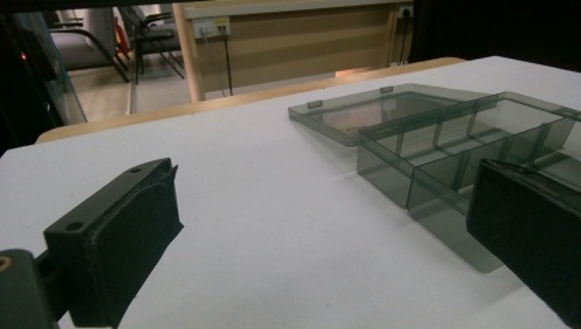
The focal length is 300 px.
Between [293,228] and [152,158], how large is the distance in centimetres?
18.0

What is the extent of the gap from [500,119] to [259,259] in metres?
0.302

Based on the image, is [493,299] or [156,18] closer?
[493,299]

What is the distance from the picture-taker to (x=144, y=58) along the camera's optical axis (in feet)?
11.174

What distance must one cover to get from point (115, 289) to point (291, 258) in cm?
13.9

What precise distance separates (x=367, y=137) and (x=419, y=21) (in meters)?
1.227

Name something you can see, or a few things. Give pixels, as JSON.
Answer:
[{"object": "box", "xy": [440, 156]}]

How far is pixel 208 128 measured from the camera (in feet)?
1.191

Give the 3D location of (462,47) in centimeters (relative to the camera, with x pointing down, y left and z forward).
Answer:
(-43.1, -64.1, 108.8)

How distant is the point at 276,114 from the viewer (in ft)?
1.278

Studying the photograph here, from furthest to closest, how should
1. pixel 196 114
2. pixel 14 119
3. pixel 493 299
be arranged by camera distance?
pixel 14 119 > pixel 196 114 > pixel 493 299

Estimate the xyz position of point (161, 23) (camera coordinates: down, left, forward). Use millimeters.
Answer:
(-1378, 1262, 2903)

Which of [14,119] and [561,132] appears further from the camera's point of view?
[14,119]

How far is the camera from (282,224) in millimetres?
218

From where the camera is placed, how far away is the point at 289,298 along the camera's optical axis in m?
0.168

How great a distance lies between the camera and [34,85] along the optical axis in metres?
1.089

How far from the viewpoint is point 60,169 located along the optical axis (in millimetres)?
296

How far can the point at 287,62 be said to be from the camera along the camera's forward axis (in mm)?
1518
